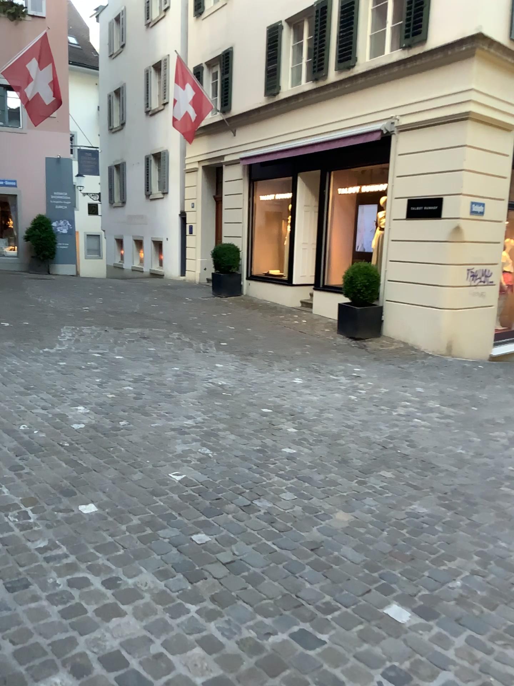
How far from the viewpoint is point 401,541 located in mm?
2822

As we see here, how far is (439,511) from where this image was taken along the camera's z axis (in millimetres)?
3244

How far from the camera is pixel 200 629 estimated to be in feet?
6.48

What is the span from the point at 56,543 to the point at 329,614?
1.18 metres

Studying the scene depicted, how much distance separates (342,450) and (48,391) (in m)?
2.52

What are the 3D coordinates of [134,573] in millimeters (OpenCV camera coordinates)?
(-486, 947, 2266)

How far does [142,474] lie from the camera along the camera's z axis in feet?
10.7

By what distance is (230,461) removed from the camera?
3.68 m

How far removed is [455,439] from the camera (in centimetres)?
476

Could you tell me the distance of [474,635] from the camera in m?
2.13

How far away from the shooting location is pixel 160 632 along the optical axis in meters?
1.94

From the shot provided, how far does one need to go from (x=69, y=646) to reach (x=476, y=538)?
2.07 m

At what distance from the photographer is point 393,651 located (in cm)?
199

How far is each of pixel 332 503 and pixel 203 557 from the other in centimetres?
99

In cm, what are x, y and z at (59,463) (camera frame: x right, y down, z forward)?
(-115, 75, 331)

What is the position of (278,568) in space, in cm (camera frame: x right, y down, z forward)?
(10, 100, 244)
